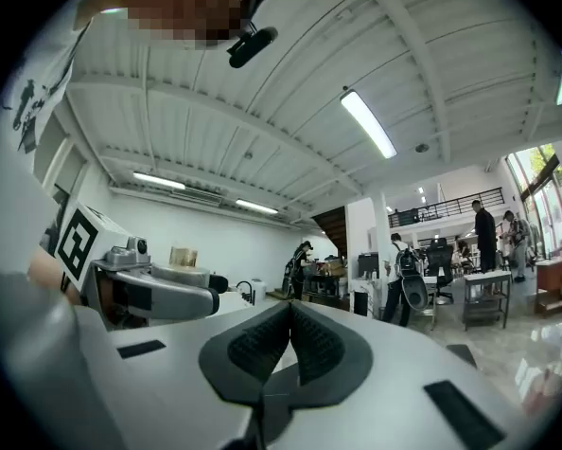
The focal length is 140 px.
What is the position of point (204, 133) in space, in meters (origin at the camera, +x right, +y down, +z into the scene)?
(-1.264, -1.510, 2.007)

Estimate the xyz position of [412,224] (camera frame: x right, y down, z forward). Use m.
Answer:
(7.248, -0.115, 6.176)

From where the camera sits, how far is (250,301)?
187.0 cm

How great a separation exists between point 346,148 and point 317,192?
5.500 feet

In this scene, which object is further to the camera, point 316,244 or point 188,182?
point 316,244

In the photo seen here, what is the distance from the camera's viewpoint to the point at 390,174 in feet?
8.69

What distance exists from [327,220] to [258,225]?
2488 mm

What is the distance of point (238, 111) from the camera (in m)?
1.63

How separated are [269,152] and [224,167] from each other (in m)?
1.08

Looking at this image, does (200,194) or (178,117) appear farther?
(200,194)

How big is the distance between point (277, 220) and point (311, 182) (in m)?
2.48

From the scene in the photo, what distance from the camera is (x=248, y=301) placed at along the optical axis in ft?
6.35

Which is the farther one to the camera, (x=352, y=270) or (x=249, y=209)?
(x=249, y=209)

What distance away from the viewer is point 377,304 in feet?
7.13

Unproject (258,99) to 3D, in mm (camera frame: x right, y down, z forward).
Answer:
(-304, -1608, 1499)

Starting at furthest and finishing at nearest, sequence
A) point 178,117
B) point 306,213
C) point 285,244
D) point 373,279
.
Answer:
1. point 285,244
2. point 306,213
3. point 373,279
4. point 178,117

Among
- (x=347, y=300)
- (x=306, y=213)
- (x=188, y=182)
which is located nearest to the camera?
(x=347, y=300)

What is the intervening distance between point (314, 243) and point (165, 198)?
5542 mm

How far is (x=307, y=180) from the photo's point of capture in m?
3.28

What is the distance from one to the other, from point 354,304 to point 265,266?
11.280 feet

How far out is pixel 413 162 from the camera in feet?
6.91

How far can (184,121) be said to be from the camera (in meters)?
1.74

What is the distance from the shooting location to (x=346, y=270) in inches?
144.06
